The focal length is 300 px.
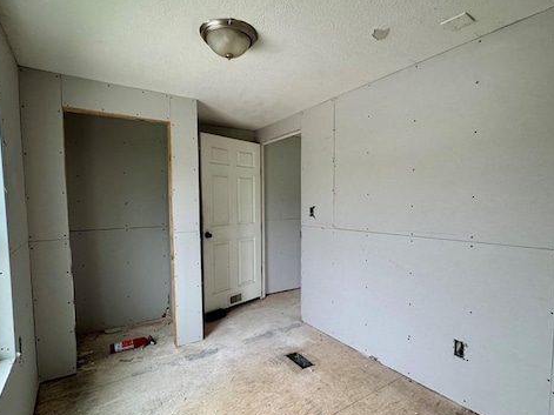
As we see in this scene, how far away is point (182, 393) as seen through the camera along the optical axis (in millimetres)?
2031

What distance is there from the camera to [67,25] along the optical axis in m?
1.69

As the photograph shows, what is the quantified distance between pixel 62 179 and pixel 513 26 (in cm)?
301

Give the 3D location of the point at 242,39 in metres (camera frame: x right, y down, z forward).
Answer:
(-0.18, -0.91, 1.71)

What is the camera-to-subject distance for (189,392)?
2041mm

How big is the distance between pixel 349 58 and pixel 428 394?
7.57 ft

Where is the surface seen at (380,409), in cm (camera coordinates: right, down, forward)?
(65, 127, 183)

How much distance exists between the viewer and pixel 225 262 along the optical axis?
3632 mm

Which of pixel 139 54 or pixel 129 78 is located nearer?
pixel 139 54

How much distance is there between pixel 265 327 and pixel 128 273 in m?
1.60

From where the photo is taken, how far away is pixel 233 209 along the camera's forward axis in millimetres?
3705

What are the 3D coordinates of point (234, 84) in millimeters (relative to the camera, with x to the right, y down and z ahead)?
(-334, -977, 2483)

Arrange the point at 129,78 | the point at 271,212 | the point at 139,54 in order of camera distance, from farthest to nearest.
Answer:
the point at 271,212, the point at 129,78, the point at 139,54

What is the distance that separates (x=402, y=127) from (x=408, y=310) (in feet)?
4.38

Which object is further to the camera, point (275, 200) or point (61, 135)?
point (275, 200)

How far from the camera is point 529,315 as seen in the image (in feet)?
5.15

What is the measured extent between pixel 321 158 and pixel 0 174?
2306 millimetres

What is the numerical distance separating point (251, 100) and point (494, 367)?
2709mm

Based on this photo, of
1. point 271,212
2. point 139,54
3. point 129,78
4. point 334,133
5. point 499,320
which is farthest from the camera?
point 271,212

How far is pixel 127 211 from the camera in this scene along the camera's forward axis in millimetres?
3313

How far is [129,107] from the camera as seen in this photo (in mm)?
2547

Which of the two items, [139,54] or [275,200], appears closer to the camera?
[139,54]

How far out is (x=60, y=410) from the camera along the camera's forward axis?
1.88 meters
